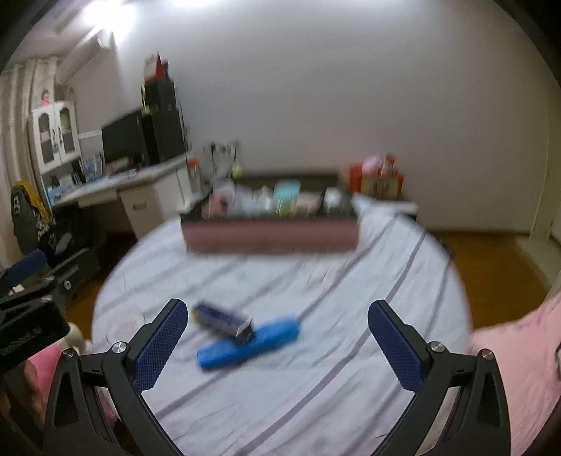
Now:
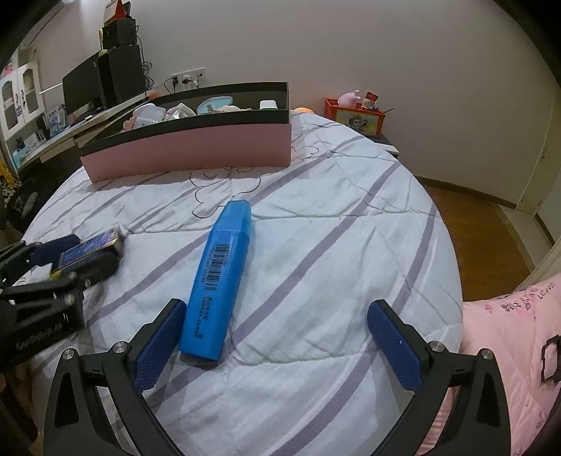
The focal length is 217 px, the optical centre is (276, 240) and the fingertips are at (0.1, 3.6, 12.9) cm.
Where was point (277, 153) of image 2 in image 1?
[348, 242]
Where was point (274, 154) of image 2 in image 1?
[345, 242]
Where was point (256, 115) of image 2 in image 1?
[339, 217]
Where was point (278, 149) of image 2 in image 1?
[349, 239]
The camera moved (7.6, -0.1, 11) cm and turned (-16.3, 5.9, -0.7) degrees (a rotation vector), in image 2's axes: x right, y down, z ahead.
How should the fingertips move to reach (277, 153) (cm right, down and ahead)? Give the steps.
In image 1: (348, 242)
Lens distortion: too large to triangulate
Depth by eye ≈ 19.4 cm
Right of the camera ≈ 0.2 cm
Down from the camera ≈ -8.2 cm
From the fingertips = (right, down, depth) - fingertips = (0.2, -8.2, 19.4) - (0.1, 3.6, 12.9) = (0.1, -11.8, 6.5) cm
Would closing now pinch that exact spot? no
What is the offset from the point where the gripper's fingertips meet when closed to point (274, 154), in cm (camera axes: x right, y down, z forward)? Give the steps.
In image 1: (345, 242)
Lens distortion: too large to triangulate
Depth by eye ≈ 19.5 cm
Right of the camera ≈ -0.2 cm
Down from the camera ≈ -8.2 cm
From the fingertips = (right, down, depth) - fingertips = (-0.2, -8.2, 19.5) - (0.1, 3.6, 12.9) = (-0.3, -11.8, 6.6) cm
Would closing now pinch that exact spot? no
